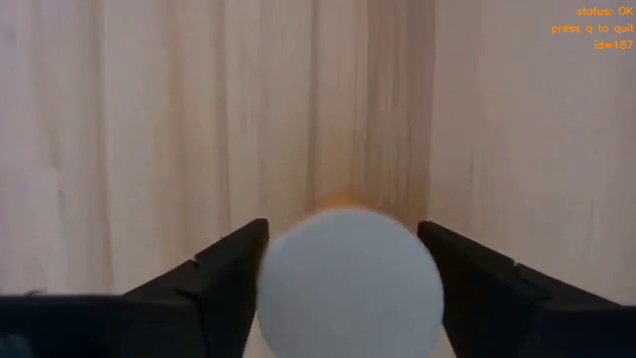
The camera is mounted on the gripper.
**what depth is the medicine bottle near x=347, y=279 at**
0.073 meters

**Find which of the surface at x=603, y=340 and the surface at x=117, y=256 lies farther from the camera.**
The surface at x=117, y=256

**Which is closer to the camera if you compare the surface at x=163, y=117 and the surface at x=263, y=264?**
The surface at x=263, y=264

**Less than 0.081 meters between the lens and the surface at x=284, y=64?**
No

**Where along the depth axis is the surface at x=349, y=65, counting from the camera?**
0.133 meters

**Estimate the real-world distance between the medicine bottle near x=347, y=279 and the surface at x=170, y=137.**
0.104 meters

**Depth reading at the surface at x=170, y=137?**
0.137 meters

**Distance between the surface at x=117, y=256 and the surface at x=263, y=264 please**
0.103 meters

